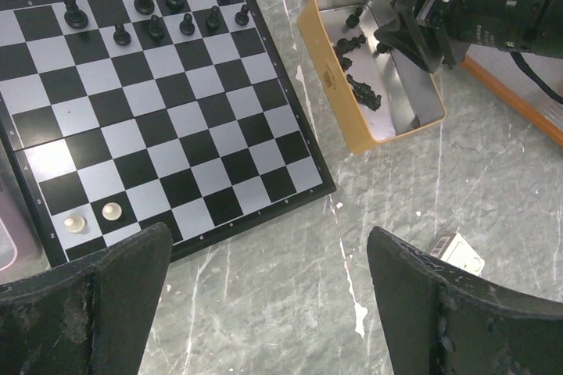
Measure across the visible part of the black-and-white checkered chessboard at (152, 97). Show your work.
Real size ~ 28.0 cm
Edges: (9, 154), (276, 49)
Size in the image = sqrt((276 - 9)**2 + (154 - 49)**2) = 287 px
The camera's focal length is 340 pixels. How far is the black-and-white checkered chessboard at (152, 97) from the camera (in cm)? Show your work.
Distance = focal length * real size / size in the image = 340 * 28.0 / 287 = 33.2 cm
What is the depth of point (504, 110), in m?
0.510
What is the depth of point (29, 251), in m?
0.272
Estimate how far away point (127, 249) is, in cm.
10.8
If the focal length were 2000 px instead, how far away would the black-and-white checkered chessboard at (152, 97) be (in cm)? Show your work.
Distance = focal length * real size / size in the image = 2000 * 28.0 / 287 = 195.1 cm
